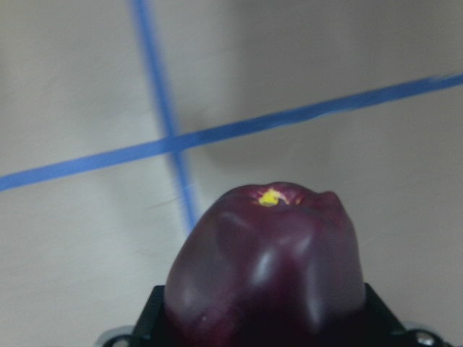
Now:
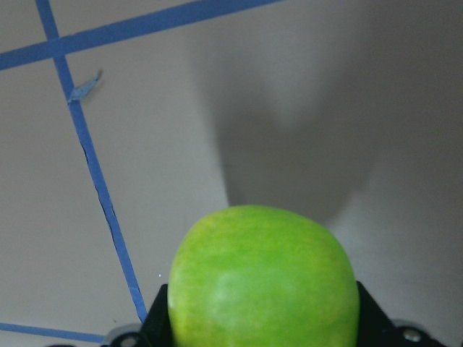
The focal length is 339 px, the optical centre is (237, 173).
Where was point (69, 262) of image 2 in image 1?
out of view
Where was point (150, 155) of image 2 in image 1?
out of view
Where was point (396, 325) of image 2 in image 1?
on the gripper
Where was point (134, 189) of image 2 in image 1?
out of view
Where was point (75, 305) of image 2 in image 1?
out of view
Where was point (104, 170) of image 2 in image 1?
out of view
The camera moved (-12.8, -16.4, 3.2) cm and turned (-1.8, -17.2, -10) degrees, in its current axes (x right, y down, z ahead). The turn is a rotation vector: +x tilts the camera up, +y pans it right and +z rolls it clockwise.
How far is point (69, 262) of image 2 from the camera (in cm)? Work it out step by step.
In image 1: out of view, so can't triangulate
Depth ~ 26.3 cm
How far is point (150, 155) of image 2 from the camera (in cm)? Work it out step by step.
In image 1: out of view, so can't triangulate
Depth ~ 20.4 cm
